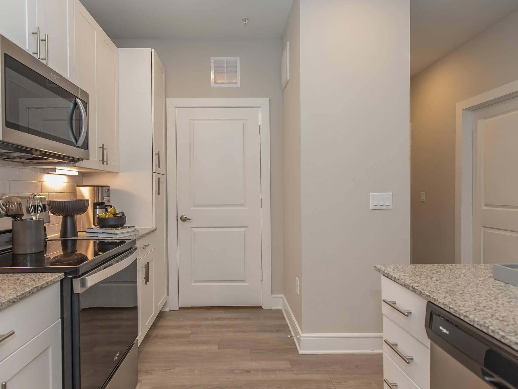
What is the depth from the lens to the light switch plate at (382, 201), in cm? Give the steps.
Edge pixels: (369, 201), (392, 201)
True span across the line of sight: about 16.7 cm
Span in the image = 392 - 369 = 23 px
Focal length: about 330 px
Depth = focal length * true span / span in the image = 330 * 16.7 / 23 = 239.6 cm
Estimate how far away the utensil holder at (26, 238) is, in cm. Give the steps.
Edge pixels: (27, 219), (27, 254)
True span across the line of sight: about 16.4 cm
Span in the image = 254 - 219 = 35 px
Depth = focal length * true span / span in the image = 330 * 16.4 / 35 = 154.6 cm
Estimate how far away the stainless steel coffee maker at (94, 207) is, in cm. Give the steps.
Edge pixels: (84, 185), (84, 231)
True span across the line of sight: about 36.3 cm
Span in the image = 231 - 185 = 46 px
Depth = focal length * true span / span in the image = 330 * 36.3 / 46 = 260.4 cm
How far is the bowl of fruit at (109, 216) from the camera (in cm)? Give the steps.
Edge pixels: (96, 217), (125, 217)
True span across the line of sight: about 21.2 cm
Span in the image = 125 - 96 = 29 px
Depth = focal length * true span / span in the image = 330 * 21.2 / 29 = 241.2 cm
